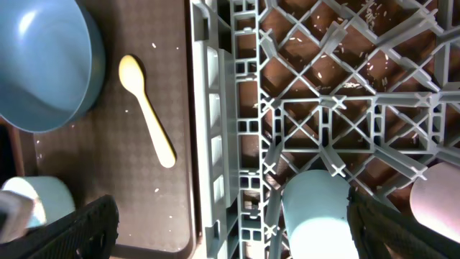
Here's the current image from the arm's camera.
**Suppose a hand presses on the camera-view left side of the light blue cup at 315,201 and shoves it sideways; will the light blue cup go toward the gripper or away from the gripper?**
Away from the gripper.

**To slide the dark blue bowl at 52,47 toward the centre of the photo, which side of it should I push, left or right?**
Left.

